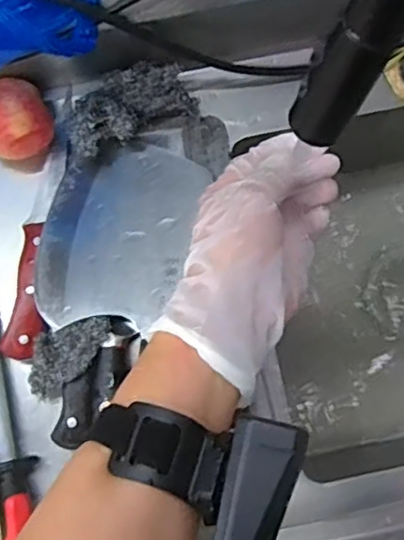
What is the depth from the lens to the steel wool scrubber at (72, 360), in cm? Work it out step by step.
Edge pixels: (108, 316), (32, 394)
Real span parallel to the image plane: about 8.9 cm
Span in the image = sqrt((108 - 32)^2 + (394 - 316)^2) = 109 px
Focal length: about 630 px
Distance from the camera = focal length * real span / span in the image = 630 * 8.9 / 109 = 51.4 cm
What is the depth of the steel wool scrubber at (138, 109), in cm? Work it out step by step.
Edge pixels: (68, 139), (187, 91)
Real span parallel to the image plane: about 11.2 cm
Span in the image = sqrt((187 - 68)^2 + (139 - 91)^2) = 128 px
Distance from the camera = focal length * real span / span in the image = 630 * 11.2 / 128 = 55.1 cm
